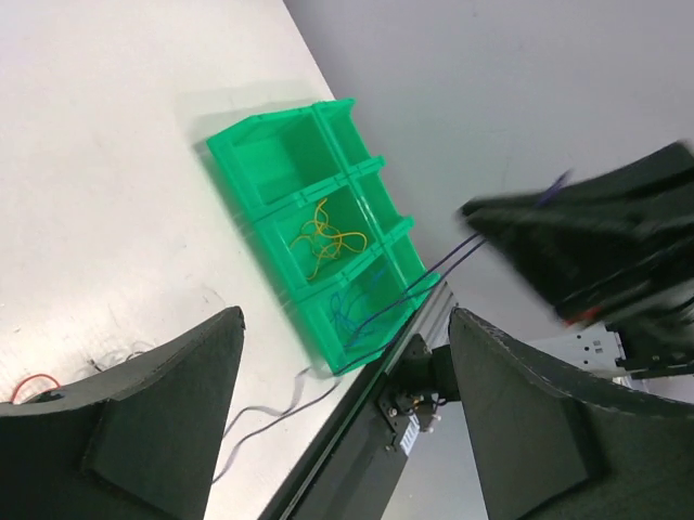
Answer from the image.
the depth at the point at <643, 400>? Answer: 2.7 inches
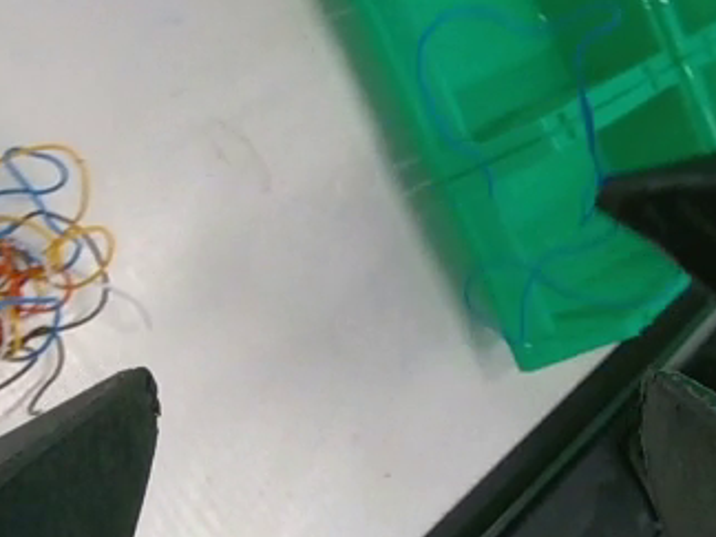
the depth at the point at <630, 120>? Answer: 22.5 inches
